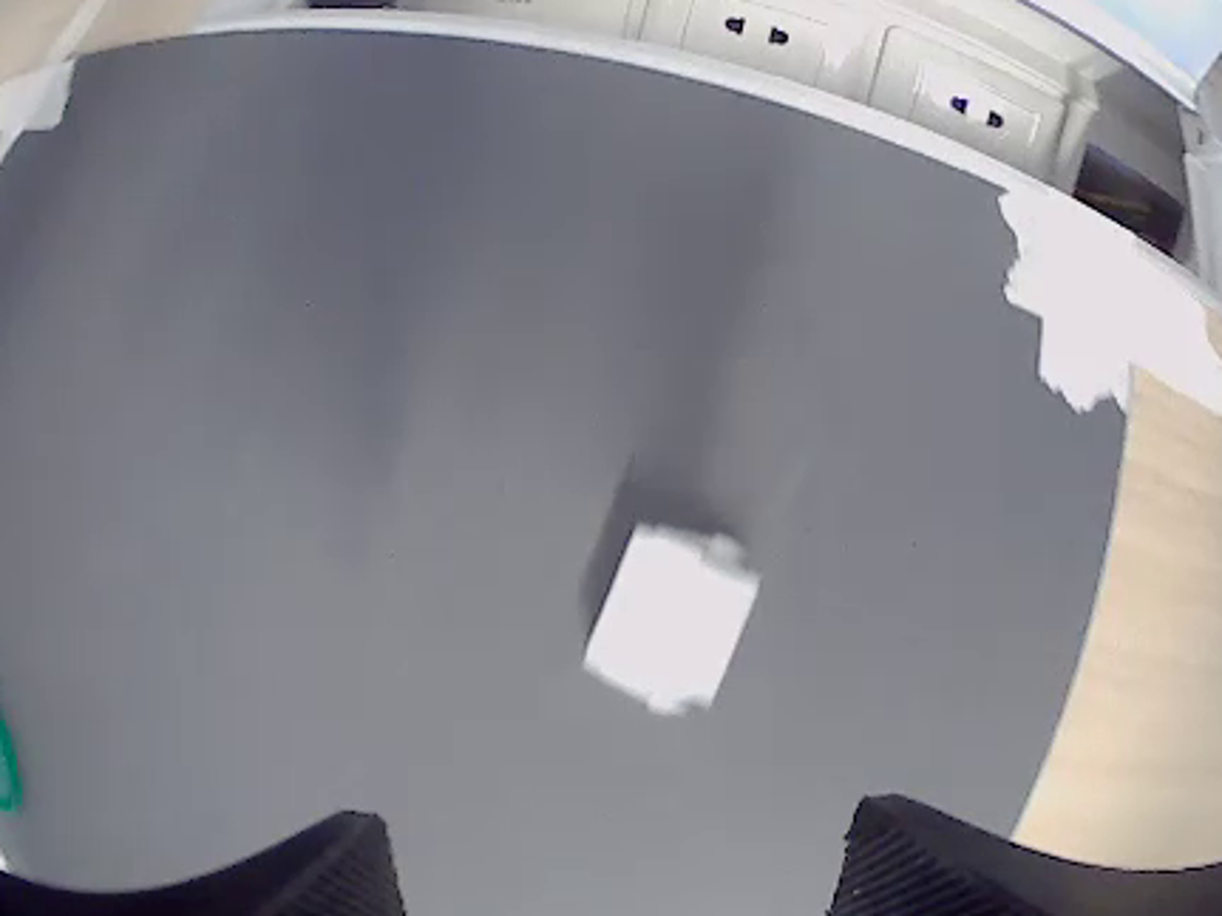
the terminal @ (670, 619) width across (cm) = 2.5
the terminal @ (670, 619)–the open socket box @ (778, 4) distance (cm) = 22.2
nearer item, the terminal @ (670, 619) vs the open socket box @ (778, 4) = terminal
